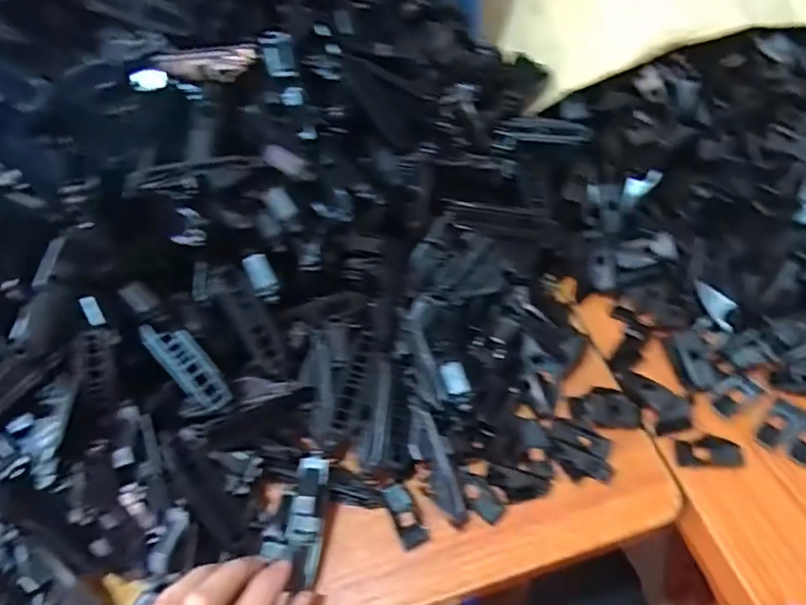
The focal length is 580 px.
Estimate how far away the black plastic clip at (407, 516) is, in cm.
36.6
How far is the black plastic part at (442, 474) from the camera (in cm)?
35.9
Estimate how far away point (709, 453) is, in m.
0.376
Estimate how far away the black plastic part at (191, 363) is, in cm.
35.6
